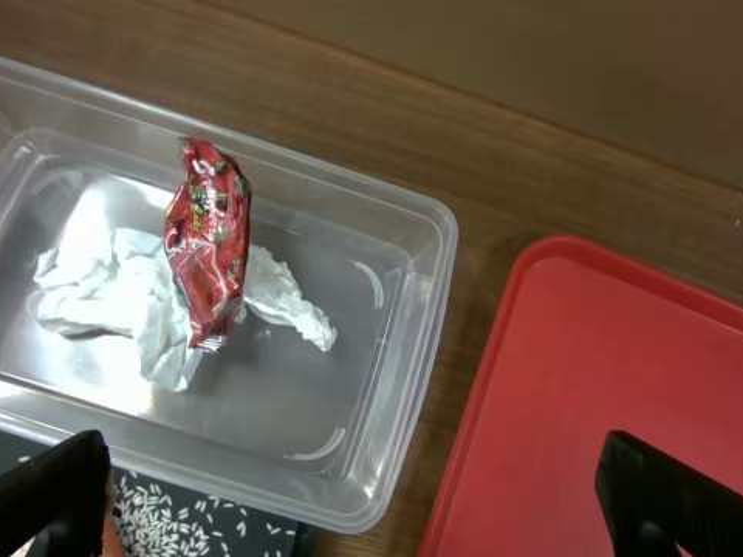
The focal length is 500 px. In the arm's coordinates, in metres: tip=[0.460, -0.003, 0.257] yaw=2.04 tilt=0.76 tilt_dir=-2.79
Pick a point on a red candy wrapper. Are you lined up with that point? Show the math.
Red candy wrapper: pixel (208, 231)
Going straight down, the gripper lands at: (313, 438)
Error right in the picture ~ -0.071 m
Error up in the picture ~ 0.122 m
Picture right, in the arm's axes = (cos(yaw), sin(yaw)) = (cos(2.04), sin(2.04)) = (-0.452, 0.892)
Picture up, in the arm's axes = (-sin(yaw), cos(yaw)) = (-0.892, -0.452)
Move = error right * picture right + error up * picture up = -0.071 * (-0.452, 0.892) + 0.122 * (-0.892, -0.452) = (-0.077, -0.118) m
Target = tip + move = (0.460, -0.003) + (-0.077, -0.118) = (0.383, -0.121) m
Length of the move = sqrt((-0.077)**2 + (-0.118)**2) = 0.141 m
Lined up (within 0.02 m)? 0.141 >= 0.02, so no
